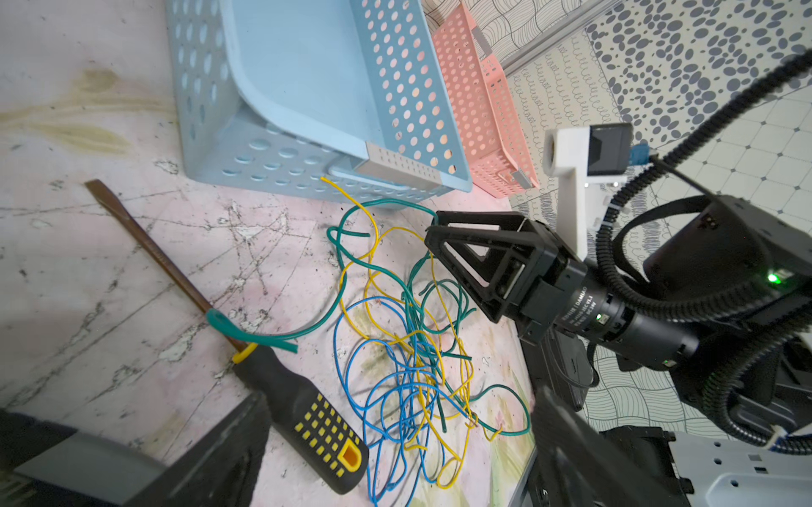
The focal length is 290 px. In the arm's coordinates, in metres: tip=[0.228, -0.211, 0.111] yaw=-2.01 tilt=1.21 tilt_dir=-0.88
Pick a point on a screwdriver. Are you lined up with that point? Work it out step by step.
Screwdriver: at (303, 413)
Going straight down, the gripper lands at: (282, 415)
Gap right in the image ~ 0.010 m
Gap up in the image ~ 0.000 m
Image right, in the arm's axes = (cos(yaw), sin(yaw)) = (cos(-2.01), sin(-2.01)) = (-0.425, -0.905)
Image up, in the arm's axes = (-sin(yaw), cos(yaw)) = (0.905, -0.425)
Move = gap right * image right + gap up * image up = 0.010 * (-0.425, -0.905) + 0.000 * (0.905, -0.425) = (-0.004, -0.009) m
New position = tip + move = (0.228, -0.211) + (-0.004, -0.009) = (0.224, -0.220) m
Length of the move = sqrt((-0.004)**2 + (-0.009)**2) = 0.010 m
Lined up (within 0.02 m)? 0.010 < 0.02, so yes
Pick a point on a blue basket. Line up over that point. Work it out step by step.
Blue basket: at (263, 162)
Going straight down, the gripper lands at: (282, 415)
Gap right in the image ~ -0.046 m
Gap up in the image ~ 0.112 m
Image right, in the arm's axes = (cos(yaw), sin(yaw)) = (cos(-2.01), sin(-2.01)) = (-0.425, -0.905)
Image up, in the arm's axes = (-sin(yaw), cos(yaw)) = (0.905, -0.425)
Move = gap right * image right + gap up * image up = -0.046 * (-0.425, -0.905) + 0.112 * (0.905, -0.425) = (0.121, -0.006) m
New position = tip + move = (0.228, -0.211) + (0.121, -0.006) = (0.349, -0.217) m
Length of the move = sqrt(0.121**2 + (-0.006)**2) = 0.121 m
Lined up to begin with (within 0.02 m)? 0.121 >= 0.02, so no
